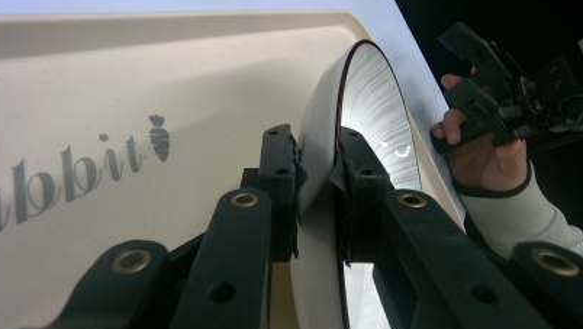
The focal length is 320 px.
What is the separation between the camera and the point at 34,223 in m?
0.094

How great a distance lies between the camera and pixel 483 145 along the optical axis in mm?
357

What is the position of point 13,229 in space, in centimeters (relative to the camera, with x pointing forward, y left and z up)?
(9.0, 8.1, -1.9)

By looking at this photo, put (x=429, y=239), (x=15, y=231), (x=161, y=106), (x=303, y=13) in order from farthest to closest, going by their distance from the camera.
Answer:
1. (x=303, y=13)
2. (x=161, y=106)
3. (x=15, y=231)
4. (x=429, y=239)

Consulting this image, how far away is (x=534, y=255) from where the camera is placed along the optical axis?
2.39 inches

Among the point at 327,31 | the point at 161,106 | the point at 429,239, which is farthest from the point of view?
the point at 327,31

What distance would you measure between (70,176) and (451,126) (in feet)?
1.223

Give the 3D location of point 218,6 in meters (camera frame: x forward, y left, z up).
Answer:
(0.187, 0.044, 0.094)

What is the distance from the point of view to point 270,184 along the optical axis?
8.3 cm

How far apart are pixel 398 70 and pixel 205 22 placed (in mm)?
285

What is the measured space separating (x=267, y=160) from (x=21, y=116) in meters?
0.081

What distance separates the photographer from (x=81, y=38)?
0.115 metres

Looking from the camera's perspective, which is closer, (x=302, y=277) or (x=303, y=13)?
(x=302, y=277)

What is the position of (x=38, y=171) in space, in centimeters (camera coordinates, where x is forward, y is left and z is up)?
(9.8, 8.0, -0.2)

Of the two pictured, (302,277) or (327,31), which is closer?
(302,277)

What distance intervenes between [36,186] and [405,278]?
0.110m

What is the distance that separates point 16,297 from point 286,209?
0.079 m

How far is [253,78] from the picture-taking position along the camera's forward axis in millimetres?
187

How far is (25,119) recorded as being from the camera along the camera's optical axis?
0.328ft

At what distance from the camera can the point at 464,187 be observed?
393 mm

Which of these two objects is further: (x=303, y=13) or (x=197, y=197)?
(x=303, y=13)

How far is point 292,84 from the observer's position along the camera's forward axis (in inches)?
8.45

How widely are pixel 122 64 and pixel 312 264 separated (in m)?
0.111
